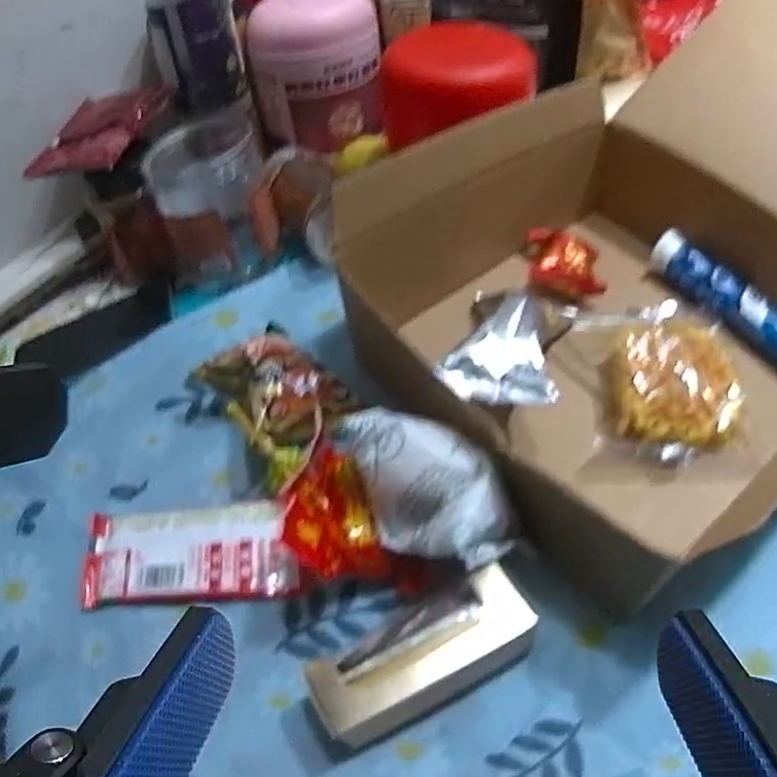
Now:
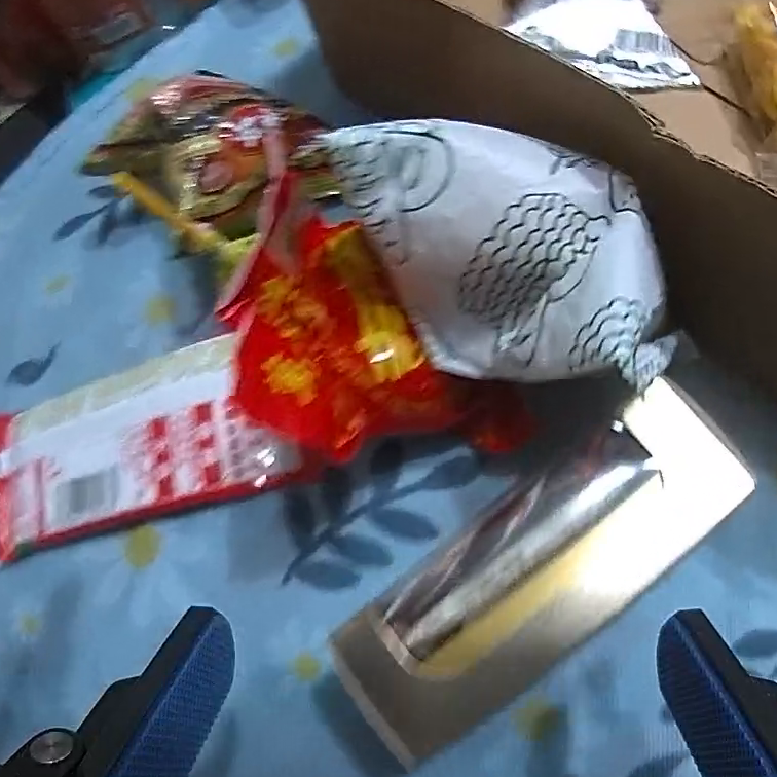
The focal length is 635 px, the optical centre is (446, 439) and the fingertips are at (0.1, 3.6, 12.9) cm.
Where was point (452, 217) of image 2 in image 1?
[399, 469]
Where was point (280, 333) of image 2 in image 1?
[305, 509]
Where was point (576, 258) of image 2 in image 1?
[452, 499]
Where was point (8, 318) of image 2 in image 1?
[113, 452]
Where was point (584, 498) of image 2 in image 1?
[445, 621]
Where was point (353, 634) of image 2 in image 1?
[316, 667]
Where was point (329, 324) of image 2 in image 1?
[329, 509]
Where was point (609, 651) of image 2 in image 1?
[455, 716]
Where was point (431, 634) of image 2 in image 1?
[356, 675]
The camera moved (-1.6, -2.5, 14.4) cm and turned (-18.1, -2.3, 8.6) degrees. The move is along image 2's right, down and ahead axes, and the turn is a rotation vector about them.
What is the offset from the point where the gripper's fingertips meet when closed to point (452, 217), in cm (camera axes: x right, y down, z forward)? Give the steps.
Same point in image 1: (399, 469)
Lens distortion: too large to triangulate
Depth ≈ 13.0 cm
Right of the camera ≈ 0.1 cm
Down from the camera ≈ -4.8 cm
From the fingertips = (right, down, depth) - fingertips = (0.1, -4.8, 13.0) - (0.1, 3.6, 12.9) = (0.0, -8.4, 0.1) cm
Is that point where the fingertips would close? no
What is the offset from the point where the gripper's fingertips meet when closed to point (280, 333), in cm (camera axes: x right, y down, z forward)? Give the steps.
Same point in image 1: (305, 509)
Lens distortion: small
Corrected for the turn = (305, 509) rotated by (18.1, 2.3, -8.6) degrees = (327, 326)
Shift in x = 327 - 280 = 47 px
Pixels from centre = 327 - 446 = -119 px
Depth = (focal length * move right - pixels from centre * move ahead) / shift = (635 * (-1.6) - (-119) * 14.4) / 47 = (-1016 - (-1713.6)) / 47 = 697.6 / 47 = 14.8 cm
Right of the camera ≈ -4.0 cm
Down from the camera ≈ -2.5 cm
From the fingertips = (right, down, depth) - fingertips = (-4.0, -2.5, 14.8) - (0.1, 3.6, 12.9) = (-4.1, -6.1, 1.9) cm
Is that point where the fingertips would close? no
